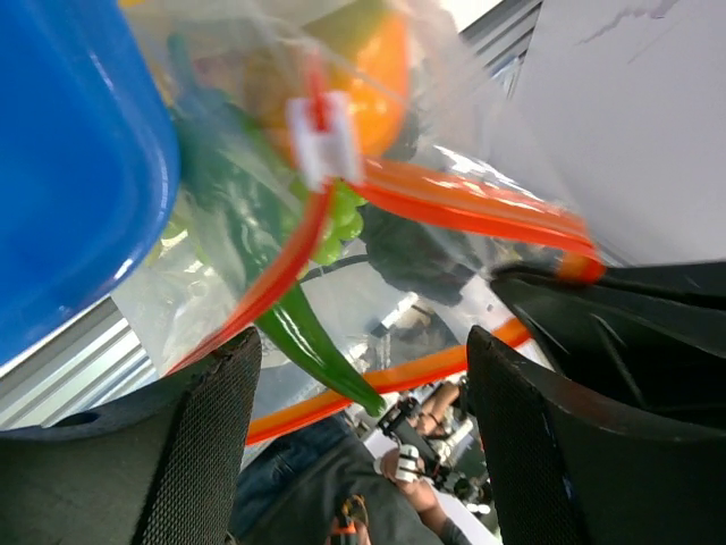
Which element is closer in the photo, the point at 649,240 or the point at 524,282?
the point at 524,282

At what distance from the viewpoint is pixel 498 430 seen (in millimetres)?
111

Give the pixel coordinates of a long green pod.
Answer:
[306,329]

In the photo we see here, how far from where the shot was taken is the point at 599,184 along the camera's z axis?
1.975 feet

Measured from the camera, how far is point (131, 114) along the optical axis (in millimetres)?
100

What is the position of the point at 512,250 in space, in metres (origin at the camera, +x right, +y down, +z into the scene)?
(0.053, -0.007, 0.158)

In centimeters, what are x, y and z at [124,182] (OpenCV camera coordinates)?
(-6.1, -2.2, 11.2)

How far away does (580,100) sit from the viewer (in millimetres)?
540

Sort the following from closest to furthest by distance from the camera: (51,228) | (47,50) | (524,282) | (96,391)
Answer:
(47,50) → (51,228) → (524,282) → (96,391)

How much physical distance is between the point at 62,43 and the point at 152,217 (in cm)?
4.4

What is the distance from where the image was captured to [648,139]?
508mm

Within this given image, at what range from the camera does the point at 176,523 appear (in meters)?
0.083

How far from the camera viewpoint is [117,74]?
0.094 metres

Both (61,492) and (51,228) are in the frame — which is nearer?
(61,492)

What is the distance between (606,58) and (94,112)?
0.539 metres

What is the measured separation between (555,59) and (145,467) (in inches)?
23.56

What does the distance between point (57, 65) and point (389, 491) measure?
3.526 feet

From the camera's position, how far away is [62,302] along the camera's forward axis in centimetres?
12.4
